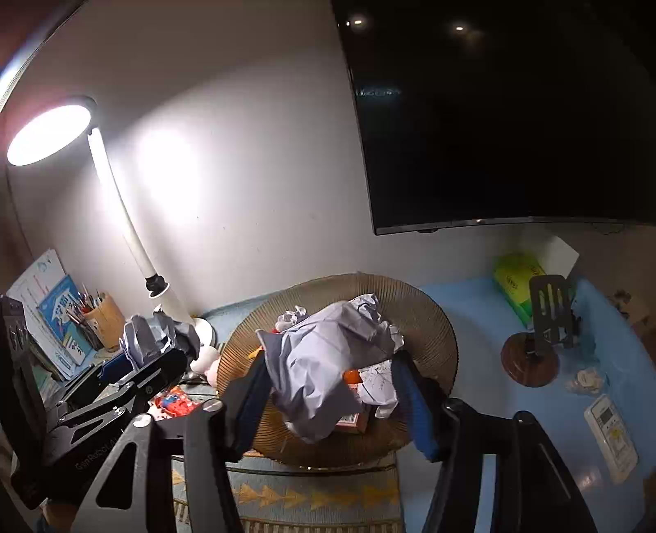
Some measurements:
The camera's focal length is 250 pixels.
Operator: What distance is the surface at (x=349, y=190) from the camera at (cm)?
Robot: Around 34.0 centimetres.
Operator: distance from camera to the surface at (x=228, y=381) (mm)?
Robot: About 260 millimetres from the camera.
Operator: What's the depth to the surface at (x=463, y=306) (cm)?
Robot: 37.5 centimetres or so.
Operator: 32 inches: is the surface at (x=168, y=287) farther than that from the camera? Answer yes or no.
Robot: no
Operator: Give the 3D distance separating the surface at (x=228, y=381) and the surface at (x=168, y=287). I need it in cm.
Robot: My estimate is 22.3 centimetres.
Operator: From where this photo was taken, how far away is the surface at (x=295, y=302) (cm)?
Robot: 35.7 centimetres, roughly.
